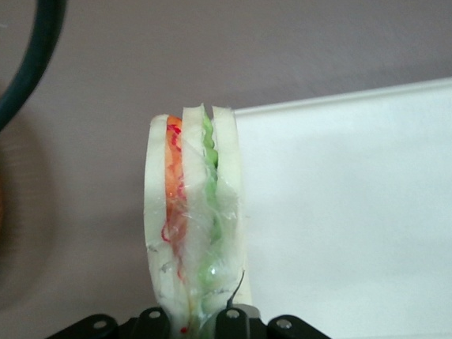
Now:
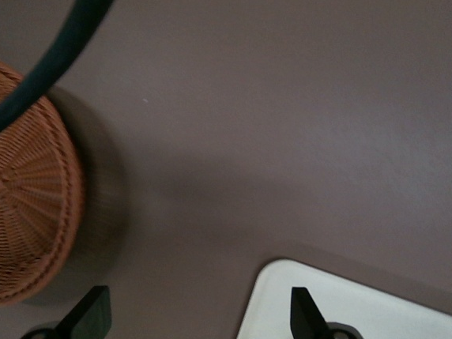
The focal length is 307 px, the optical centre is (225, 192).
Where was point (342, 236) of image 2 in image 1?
[269, 65]
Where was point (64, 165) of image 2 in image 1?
out of view
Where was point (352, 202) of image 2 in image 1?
[262, 23]
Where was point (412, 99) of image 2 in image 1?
out of view
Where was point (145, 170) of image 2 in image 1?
[40, 102]
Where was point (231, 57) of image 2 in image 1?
out of view
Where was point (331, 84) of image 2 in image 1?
out of view
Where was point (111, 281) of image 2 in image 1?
[62, 243]
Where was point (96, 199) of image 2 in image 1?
[5, 161]
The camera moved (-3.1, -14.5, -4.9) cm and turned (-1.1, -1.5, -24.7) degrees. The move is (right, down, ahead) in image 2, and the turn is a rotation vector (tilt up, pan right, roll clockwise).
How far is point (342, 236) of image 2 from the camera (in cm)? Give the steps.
In image 1: (269, 65)
Lens distortion: small
With the camera's turn undone = (269, 65) rotated by (1.1, 1.5, 24.7) degrees = (328, 90)
Parallax in y = 90 − 236 = -146 px
Pixels from centre = 90 − 192 = -102 px
Depth = (focal length × move down − pixels from centre × move ahead) ÷ parallax = (307 × (-14.5) − (-102) × (-4.9)) ÷ (-146) = (-4451.5 − 499.8) ÷ (-146) = -4951.3 ÷ (-146) = 33.9 cm
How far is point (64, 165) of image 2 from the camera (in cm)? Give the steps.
In image 1: out of view, so can't triangulate
Depth ≈ 32.1 cm
